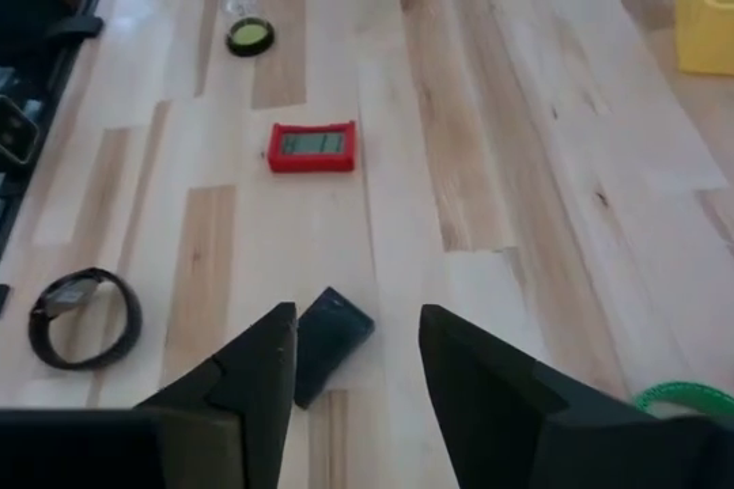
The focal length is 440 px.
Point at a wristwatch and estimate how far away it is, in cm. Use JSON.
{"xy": [67, 294], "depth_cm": 27.2}
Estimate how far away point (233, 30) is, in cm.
40.5
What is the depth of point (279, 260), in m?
0.290
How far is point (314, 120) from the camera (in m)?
0.346
